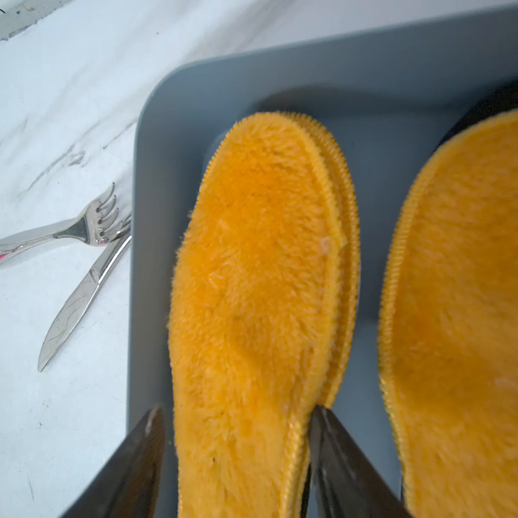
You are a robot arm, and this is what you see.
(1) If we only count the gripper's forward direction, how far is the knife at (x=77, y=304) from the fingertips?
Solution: Something like 10.0cm.
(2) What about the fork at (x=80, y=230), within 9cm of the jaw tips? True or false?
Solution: false
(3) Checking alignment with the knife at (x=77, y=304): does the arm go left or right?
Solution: I'm going with left.
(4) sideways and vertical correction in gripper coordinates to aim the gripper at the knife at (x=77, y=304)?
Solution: Move the gripper 11.1cm to the left and 2.6cm down.
